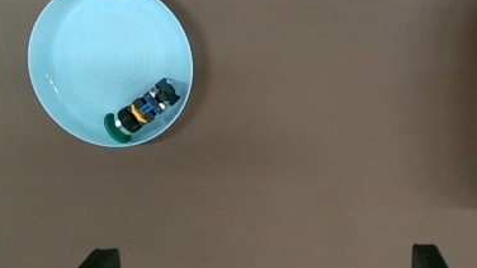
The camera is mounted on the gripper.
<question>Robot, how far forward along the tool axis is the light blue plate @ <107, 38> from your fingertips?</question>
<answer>38.7 cm</answer>
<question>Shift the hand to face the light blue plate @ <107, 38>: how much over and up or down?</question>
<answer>left 20.6 cm; up 6.2 cm</answer>
